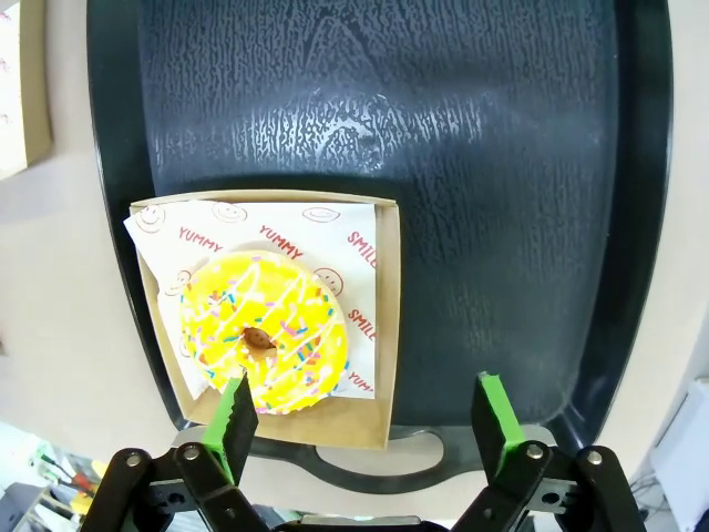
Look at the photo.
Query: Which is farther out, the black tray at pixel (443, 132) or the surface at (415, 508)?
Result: The surface at (415, 508)
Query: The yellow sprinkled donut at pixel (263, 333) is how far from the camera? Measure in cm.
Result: 19.6 centimetres
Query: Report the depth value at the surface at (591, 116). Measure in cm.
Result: 16.3 centimetres
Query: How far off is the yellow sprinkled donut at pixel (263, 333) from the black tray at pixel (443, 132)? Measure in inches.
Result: 5.2 inches
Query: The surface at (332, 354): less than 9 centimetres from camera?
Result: No
